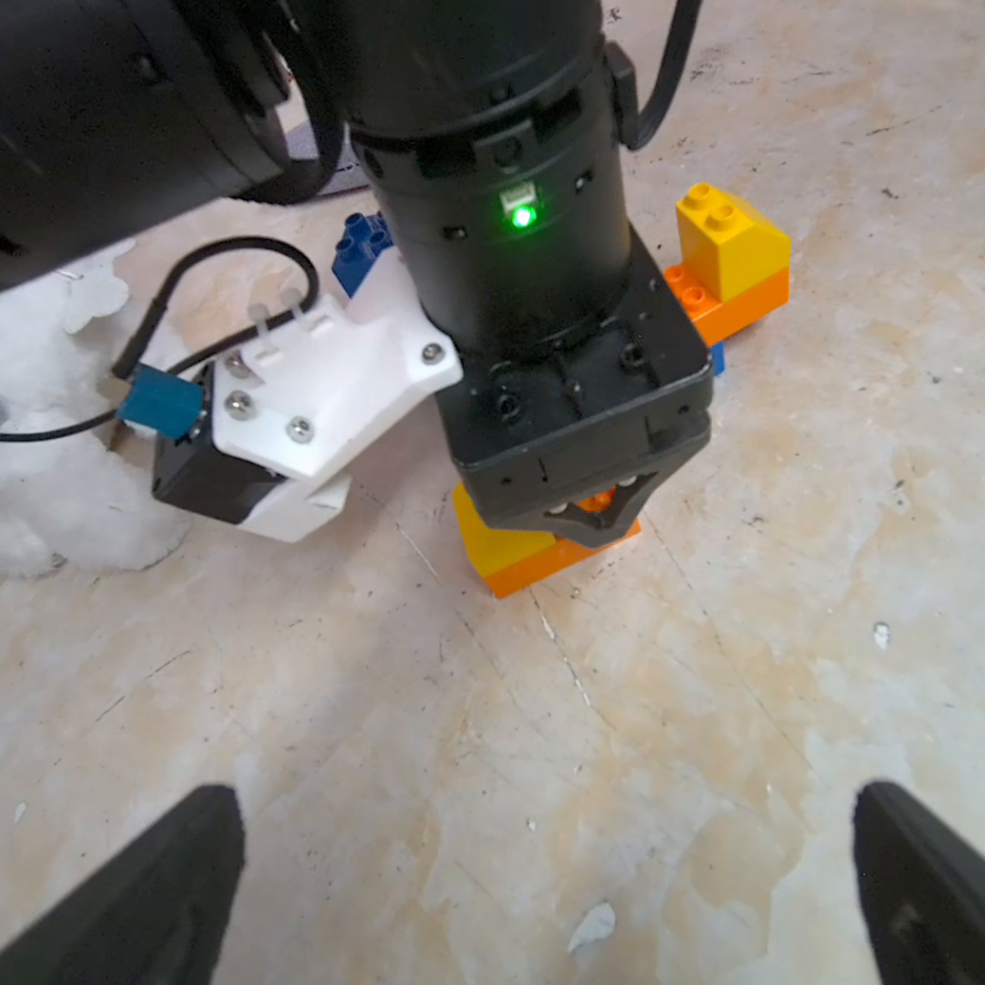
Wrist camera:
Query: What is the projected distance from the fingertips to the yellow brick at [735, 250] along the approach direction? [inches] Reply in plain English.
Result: Only counting the approach direction, the yellow brick at [735, 250] is forward of the fingertip plane by 7in.
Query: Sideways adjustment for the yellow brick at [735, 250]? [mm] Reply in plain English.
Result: The TCP must translate sideways to align with the yellow brick at [735, 250], by 74mm to the right.
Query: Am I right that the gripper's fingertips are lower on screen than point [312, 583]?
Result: Yes.
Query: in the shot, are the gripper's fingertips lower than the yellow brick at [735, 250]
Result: Yes.
